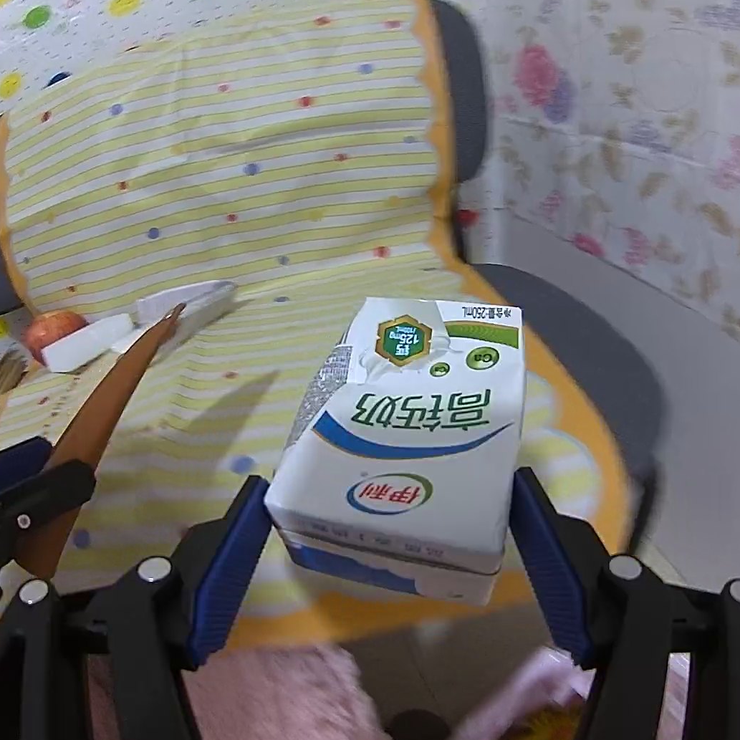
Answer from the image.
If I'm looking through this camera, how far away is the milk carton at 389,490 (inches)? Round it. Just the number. 4
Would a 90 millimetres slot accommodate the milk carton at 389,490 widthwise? Yes.
